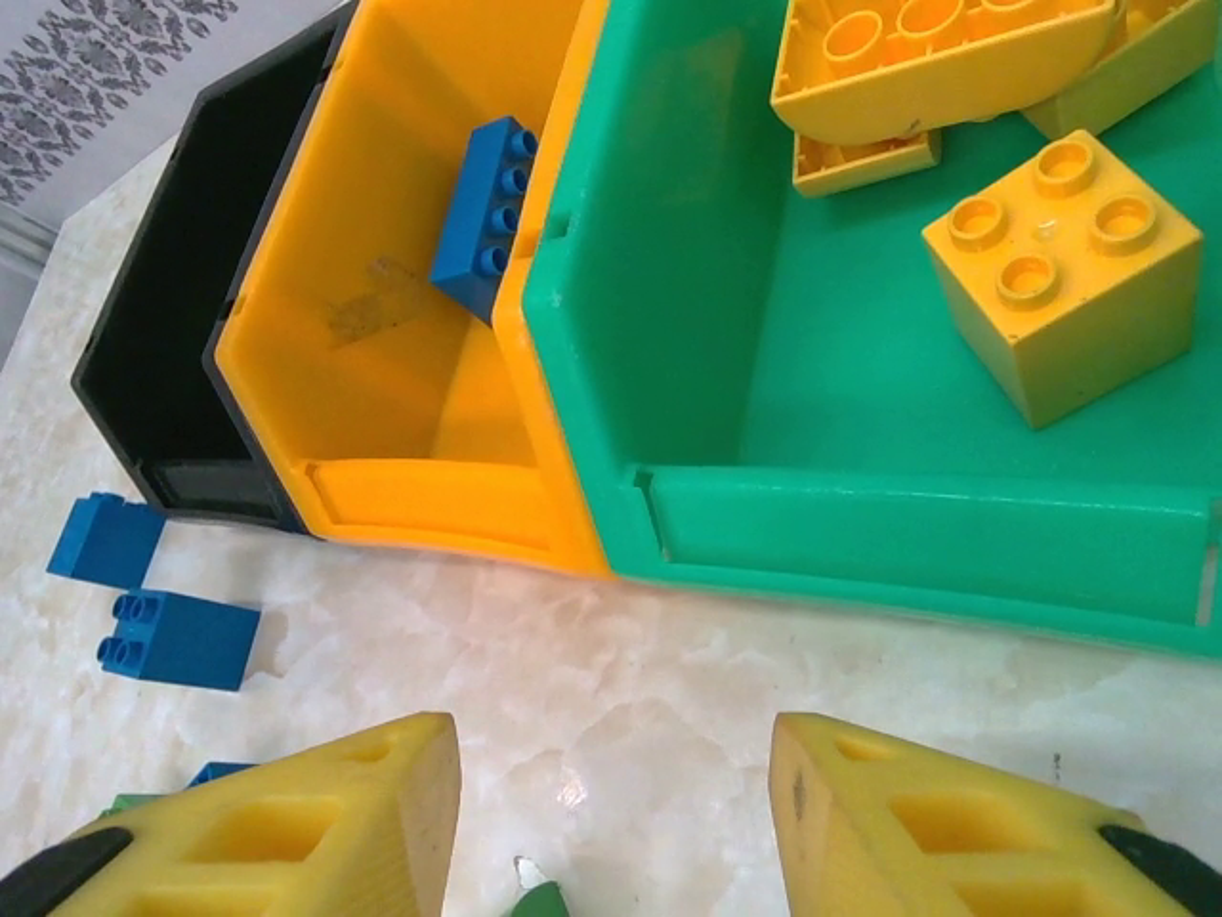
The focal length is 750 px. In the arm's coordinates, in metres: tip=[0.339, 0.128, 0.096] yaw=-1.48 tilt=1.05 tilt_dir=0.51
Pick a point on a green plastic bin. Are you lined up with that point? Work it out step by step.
Green plastic bin: at (787, 428)
Where the gripper would land if it went straight down: (848, 786)
Gap right in the picture ~ -0.001 m
Gap up in the picture ~ 0.082 m
Picture right, in the arm's axes = (cos(yaw), sin(yaw)) = (cos(-1.48), sin(-1.48)) = (0.091, -0.996)
Picture up, in the arm's axes = (-sin(yaw), cos(yaw)) = (0.996, 0.091)
Move = gap right * picture right + gap up * picture up = -0.001 * (0.091, -0.996) + 0.082 * (0.996, 0.091) = (0.082, 0.008) m
New position = tip + move = (0.339, 0.128) + (0.082, 0.008) = (0.421, 0.136) m
Length of the move = sqrt(0.082**2 + 0.008**2) = 0.082 m
Lined up (within 0.02 m)? 0.082 >= 0.02, so no
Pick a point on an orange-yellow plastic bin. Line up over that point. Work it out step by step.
Orange-yellow plastic bin: at (401, 415)
Where the gripper would land if it went straight down: (848, 786)
Gap right in the picture ~ -0.129 m
Gap up in the picture ~ 0.121 m
Picture right, in the arm's axes = (cos(yaw), sin(yaw)) = (cos(-1.48), sin(-1.48)) = (0.091, -0.996)
Picture up, in the arm's axes = (-sin(yaw), cos(yaw)) = (0.996, 0.091)
Move = gap right * picture right + gap up * picture up = -0.129 * (0.091, -0.996) + 0.121 * (0.996, 0.091) = (0.109, 0.139) m
New position = tip + move = (0.339, 0.128) + (0.109, 0.139) = (0.448, 0.267) m
Length of the move = sqrt(0.109**2 + 0.139**2) = 0.177 m
Lined up before the move (within 0.02 m)? 0.177 >= 0.02, so no
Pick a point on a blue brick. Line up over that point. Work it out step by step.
Blue brick: at (485, 205)
Where the gripper would land if it went straight down: (848, 786)
Gap right in the picture ~ -0.080 m
Gap up in the picture ~ 0.177 m
Picture right, in the arm's axes = (cos(yaw), sin(yaw)) = (cos(-1.48), sin(-1.48)) = (0.091, -0.996)
Picture up, in the arm's axes = (-sin(yaw), cos(yaw)) = (0.996, 0.091)
Move = gap right * picture right + gap up * picture up = -0.080 * (0.091, -0.996) + 0.177 * (0.996, 0.091) = (0.169, 0.096) m
New position = tip + move = (0.339, 0.128) + (0.169, 0.096) = (0.508, 0.224) m
Length of the move = sqrt(0.169**2 + 0.096**2) = 0.194 m
Lined up before the move (within 0.02 m)? 0.194 >= 0.02, so no
